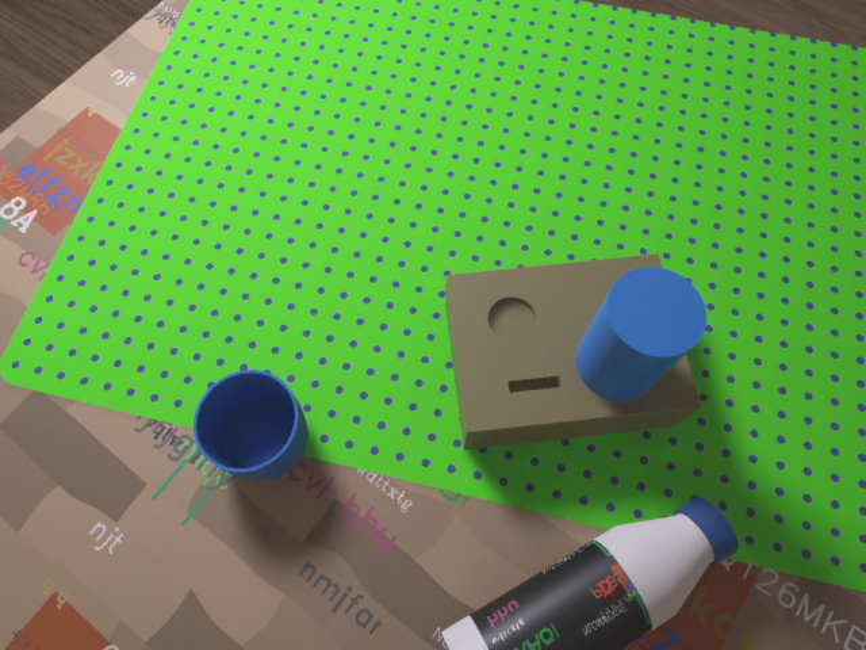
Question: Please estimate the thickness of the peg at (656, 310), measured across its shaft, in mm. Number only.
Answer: 42

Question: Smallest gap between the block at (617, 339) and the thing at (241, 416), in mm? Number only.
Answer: 83

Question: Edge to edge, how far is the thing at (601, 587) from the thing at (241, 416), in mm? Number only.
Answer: 112

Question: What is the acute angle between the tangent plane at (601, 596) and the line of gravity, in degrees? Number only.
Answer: 84

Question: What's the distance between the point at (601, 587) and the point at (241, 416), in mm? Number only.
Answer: 209

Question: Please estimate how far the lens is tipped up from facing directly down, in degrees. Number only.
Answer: 23

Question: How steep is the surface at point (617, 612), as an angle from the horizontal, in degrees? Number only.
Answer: 16

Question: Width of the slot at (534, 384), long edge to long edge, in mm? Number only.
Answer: 6

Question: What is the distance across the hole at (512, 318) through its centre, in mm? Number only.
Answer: 26

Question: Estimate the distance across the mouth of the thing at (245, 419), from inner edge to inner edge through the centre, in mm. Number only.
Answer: 49

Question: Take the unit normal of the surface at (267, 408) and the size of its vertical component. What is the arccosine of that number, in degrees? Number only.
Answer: 0

